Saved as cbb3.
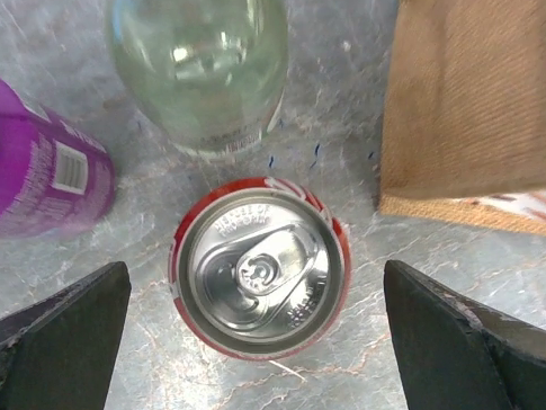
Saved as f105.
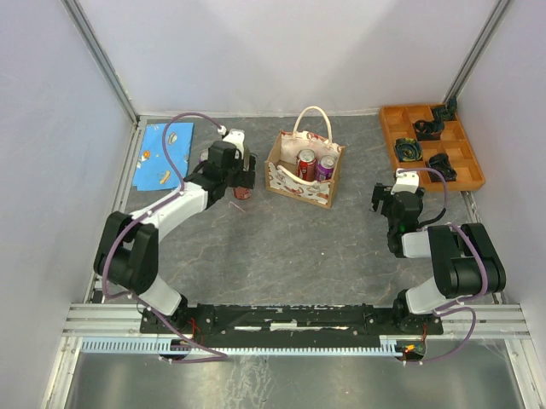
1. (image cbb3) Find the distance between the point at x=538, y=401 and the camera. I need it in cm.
6.6 cm
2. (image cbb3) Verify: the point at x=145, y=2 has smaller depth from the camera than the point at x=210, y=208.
Yes
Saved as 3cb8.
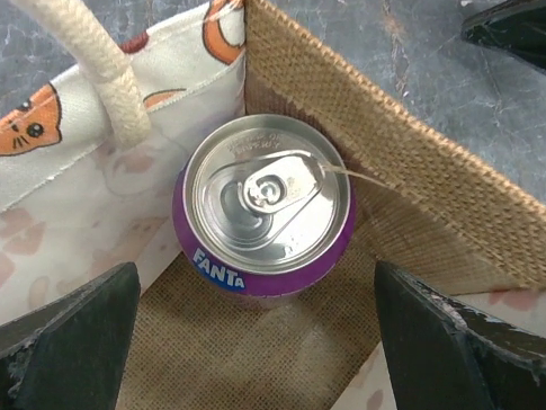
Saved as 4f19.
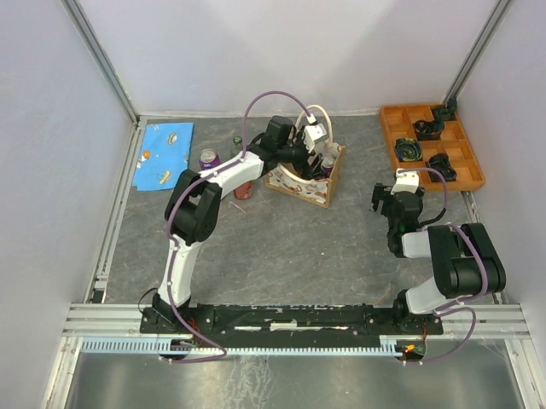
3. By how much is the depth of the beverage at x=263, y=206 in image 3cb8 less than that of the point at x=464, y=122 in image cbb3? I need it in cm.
3.0 cm
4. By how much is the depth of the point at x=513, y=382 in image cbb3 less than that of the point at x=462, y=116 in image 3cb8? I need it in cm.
20.7 cm
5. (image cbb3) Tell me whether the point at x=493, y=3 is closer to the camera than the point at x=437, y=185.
Yes
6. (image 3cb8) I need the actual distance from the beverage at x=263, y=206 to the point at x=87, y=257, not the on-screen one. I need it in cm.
8.5 cm
